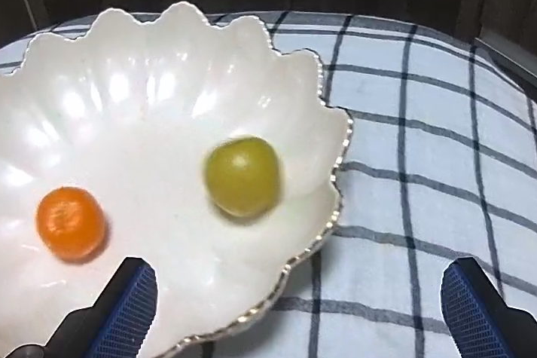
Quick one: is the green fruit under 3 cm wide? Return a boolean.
false
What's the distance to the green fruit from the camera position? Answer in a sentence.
From the viewpoint of this photo, the green fruit is 26.2 cm away.
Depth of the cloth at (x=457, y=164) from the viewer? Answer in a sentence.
Measured from the camera, the cloth at (x=457, y=164) is 31.8 cm away.
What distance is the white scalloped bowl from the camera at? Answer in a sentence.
In this image, the depth of the white scalloped bowl is roughly 34.7 cm.
